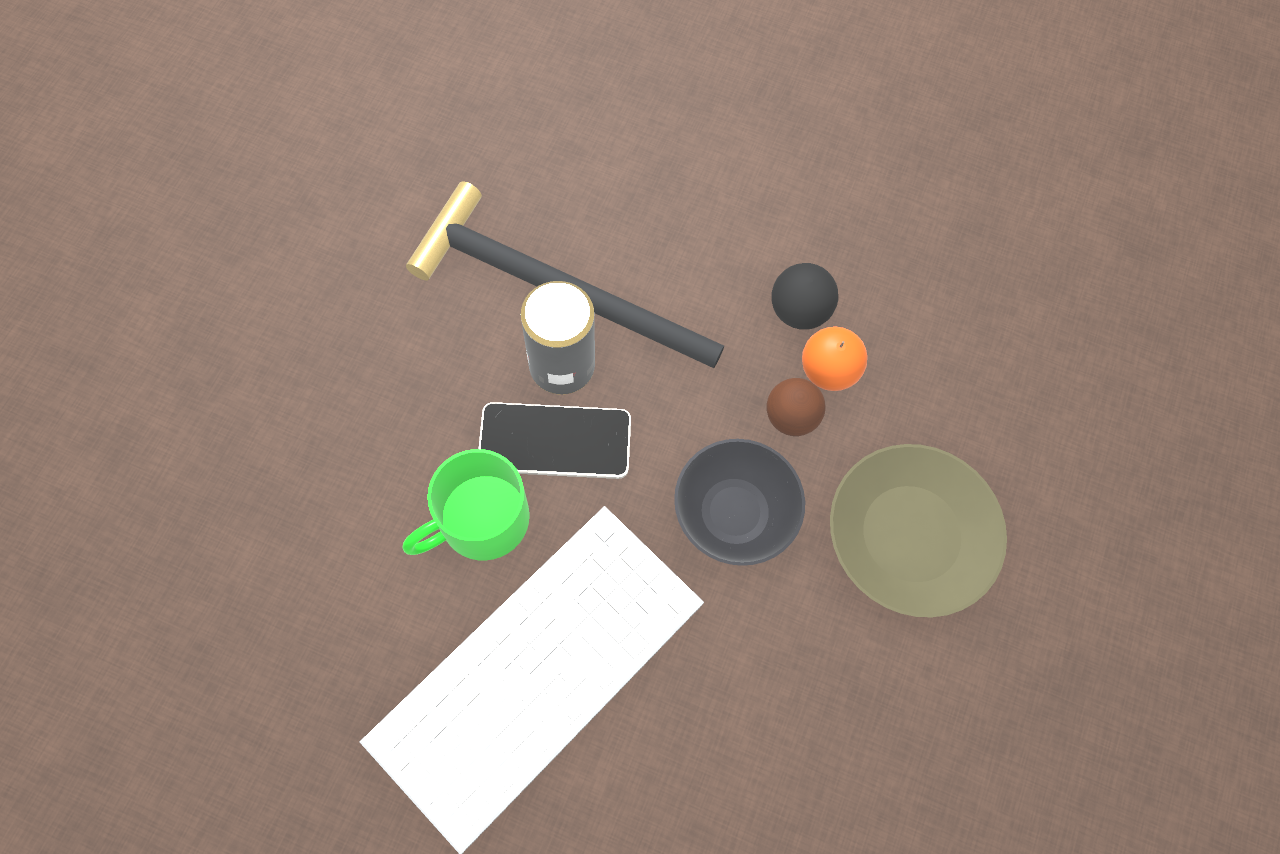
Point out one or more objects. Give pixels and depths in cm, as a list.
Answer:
- ball (796, 407): 97.3 cm
- phone (558, 439): 100.2 cm

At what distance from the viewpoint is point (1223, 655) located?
3.156ft

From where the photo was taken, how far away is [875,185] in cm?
112.4

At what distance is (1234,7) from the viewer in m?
1.226

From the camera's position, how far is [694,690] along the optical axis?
934 mm

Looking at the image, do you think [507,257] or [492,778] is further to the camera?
[507,257]

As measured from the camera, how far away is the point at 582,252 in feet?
3.552

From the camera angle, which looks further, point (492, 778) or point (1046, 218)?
point (1046, 218)

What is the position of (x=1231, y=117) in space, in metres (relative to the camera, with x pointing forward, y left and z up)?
(1.172, -0.672, 0.352)

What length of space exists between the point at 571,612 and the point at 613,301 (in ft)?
1.027

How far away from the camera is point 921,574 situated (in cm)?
97.4

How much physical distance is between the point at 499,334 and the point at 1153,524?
671 millimetres

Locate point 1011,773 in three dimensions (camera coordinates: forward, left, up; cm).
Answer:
(91.9, -33.1, -30.9)

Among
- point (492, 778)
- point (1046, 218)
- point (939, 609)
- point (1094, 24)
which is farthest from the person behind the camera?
point (1094, 24)

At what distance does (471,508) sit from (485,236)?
0.286 meters

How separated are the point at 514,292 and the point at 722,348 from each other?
0.224 meters

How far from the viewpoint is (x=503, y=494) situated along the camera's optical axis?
0.986m

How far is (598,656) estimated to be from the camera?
92.7 centimetres
